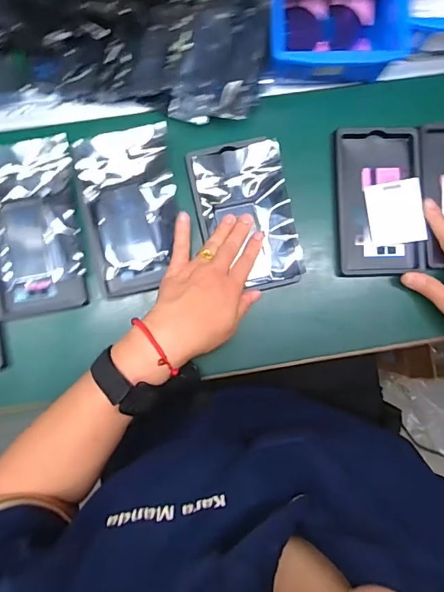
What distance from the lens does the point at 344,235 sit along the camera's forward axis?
456 mm

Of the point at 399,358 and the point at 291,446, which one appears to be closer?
the point at 291,446

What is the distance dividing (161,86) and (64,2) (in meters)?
0.13

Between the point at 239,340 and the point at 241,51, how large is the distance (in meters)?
0.29

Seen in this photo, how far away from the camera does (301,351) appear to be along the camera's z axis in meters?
0.48

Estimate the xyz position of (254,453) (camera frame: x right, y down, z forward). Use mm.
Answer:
(24, 114, 313)

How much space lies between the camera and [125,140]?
0.45 metres

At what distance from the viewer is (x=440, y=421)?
3.698 feet

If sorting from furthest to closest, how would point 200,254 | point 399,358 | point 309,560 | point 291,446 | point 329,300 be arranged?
point 399,358, point 329,300, point 200,254, point 291,446, point 309,560

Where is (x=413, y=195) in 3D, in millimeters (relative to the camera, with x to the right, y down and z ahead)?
(208, -109, 465)

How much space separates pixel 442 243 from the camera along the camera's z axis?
0.46 metres

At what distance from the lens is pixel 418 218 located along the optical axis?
46.4 centimetres

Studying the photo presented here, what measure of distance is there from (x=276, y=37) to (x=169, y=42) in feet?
0.36

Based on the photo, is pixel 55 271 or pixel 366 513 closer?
pixel 366 513

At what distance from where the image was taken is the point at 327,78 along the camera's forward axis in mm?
461

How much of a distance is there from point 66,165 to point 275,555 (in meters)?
0.40

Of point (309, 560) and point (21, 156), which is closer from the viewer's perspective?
point (309, 560)

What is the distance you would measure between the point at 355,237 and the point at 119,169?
26.5 cm

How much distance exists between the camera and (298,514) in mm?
256

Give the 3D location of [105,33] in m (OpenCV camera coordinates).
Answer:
(-0.121, -0.272, 0.446)

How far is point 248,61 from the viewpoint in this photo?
1.414 feet

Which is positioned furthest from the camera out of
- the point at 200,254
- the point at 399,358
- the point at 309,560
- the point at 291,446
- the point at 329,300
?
the point at 399,358

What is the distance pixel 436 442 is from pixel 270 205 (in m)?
0.97
